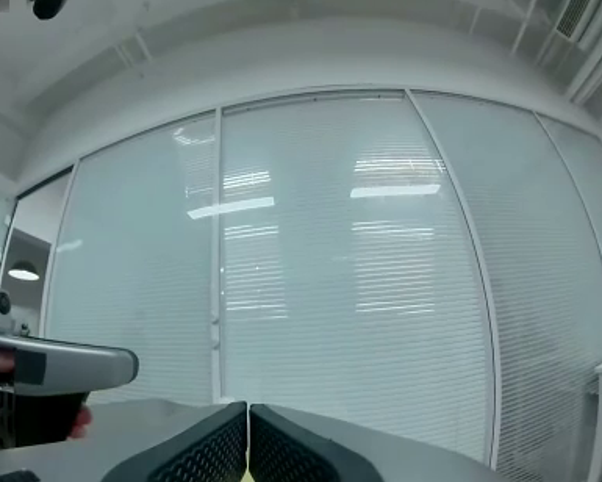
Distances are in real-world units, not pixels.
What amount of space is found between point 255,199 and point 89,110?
1852 mm

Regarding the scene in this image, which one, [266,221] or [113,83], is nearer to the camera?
[266,221]

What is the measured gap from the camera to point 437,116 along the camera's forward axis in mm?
1265

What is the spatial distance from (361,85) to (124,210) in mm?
1512

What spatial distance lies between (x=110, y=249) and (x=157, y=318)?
0.478m

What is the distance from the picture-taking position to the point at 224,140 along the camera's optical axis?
1.196m

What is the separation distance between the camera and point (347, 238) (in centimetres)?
96.9

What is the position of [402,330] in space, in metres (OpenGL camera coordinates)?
(0.387, -0.317, -0.826)

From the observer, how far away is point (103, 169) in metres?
1.151

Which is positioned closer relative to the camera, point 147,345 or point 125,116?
point 147,345

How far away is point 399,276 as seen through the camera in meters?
0.908

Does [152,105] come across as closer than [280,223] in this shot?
No

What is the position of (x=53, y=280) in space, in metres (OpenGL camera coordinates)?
(-1.379, -0.168, -0.870)

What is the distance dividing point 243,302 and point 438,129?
4.405 feet

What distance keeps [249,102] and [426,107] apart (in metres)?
1.005

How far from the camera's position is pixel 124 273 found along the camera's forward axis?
35.36 inches

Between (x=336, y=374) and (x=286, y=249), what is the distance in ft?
1.683

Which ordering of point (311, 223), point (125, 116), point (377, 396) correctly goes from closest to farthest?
point (377, 396) < point (311, 223) < point (125, 116)

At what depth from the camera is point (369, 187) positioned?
3.495 ft

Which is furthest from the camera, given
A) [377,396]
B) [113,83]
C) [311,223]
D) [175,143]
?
[113,83]

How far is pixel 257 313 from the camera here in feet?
2.789

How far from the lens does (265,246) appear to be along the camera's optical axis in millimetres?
957

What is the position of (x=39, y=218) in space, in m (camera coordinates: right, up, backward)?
(-1.903, 0.276, -1.121)
